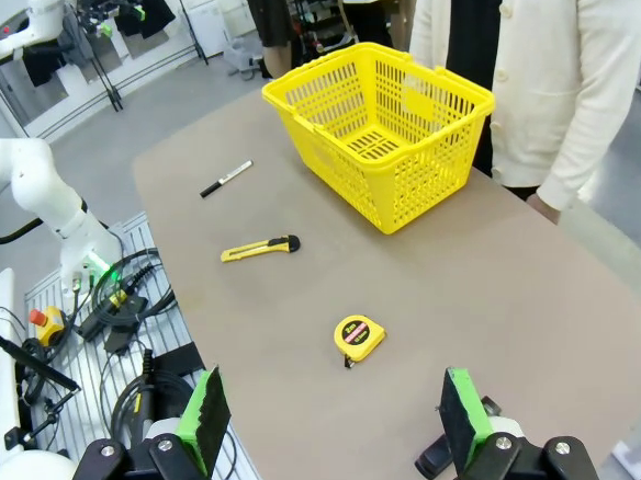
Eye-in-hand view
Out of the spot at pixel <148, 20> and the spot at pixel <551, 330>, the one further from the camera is the spot at pixel <148, 20>.
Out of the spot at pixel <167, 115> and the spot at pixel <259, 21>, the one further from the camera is the spot at pixel <167, 115>.
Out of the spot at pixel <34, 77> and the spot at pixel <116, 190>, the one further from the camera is the spot at pixel <34, 77>.
